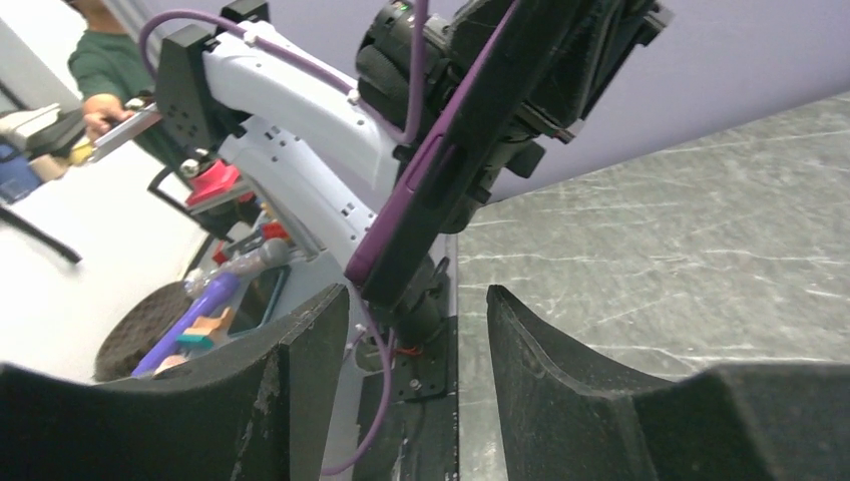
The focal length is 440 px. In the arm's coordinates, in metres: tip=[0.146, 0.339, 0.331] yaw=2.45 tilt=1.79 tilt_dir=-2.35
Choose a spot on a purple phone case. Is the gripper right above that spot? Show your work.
Purple phone case: pixel (396, 212)
Where the gripper would land: (416, 292)
Offset right in the picture ~ 0.009 m, after correcting for the viewing angle (in raw pixels, the point is left of the landing spot)
Offset up in the picture ~ -0.007 m, after correcting for the viewing angle (in raw pixels, the point is above the landing spot)
Picture right, in the arm's axes = (cos(yaw), sin(yaw)) = (cos(2.45), sin(2.45)) = (-0.770, 0.638)
Picture up, in the arm's axes = (-sin(yaw), cos(yaw)) = (-0.638, -0.770)
Move = offset right * picture right + offset up * picture up = 0.009 * (-0.770, 0.638) + (-0.007) * (-0.638, -0.770) = (-0.002, 0.011) m
New position = tip + move = (0.146, 0.339) + (-0.002, 0.011) = (0.144, 0.350) m
Length of the move = sqrt((-0.002)**2 + 0.011**2) = 0.011 m
Lined up (within 0.02 m)? 0.011 < 0.02, so yes
